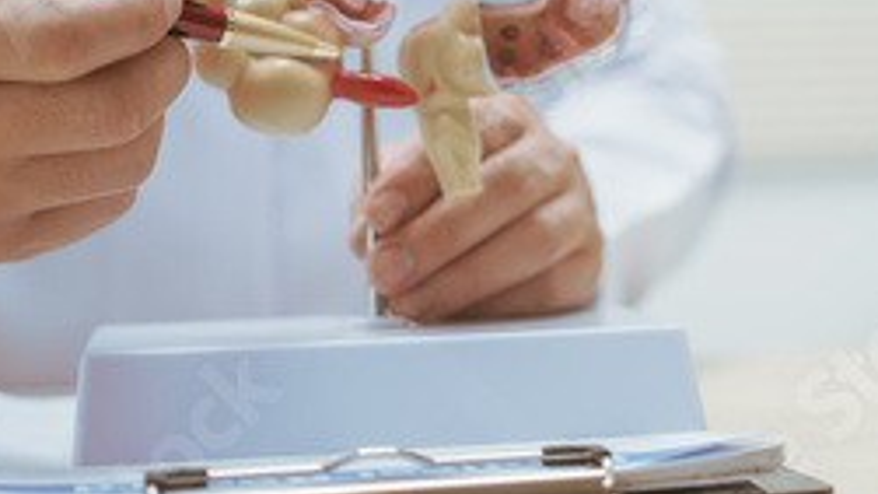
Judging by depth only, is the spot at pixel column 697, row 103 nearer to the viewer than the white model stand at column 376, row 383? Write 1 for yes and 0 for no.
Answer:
0
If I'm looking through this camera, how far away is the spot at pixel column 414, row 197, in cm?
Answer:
Roughly 83.5 centimetres.
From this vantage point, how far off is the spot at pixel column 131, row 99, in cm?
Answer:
It's roughly 71.3 centimetres from the lens.
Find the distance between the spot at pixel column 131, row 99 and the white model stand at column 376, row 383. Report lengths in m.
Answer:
That's roughly 0.111 metres.
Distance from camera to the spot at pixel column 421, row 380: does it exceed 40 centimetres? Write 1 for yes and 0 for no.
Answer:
1
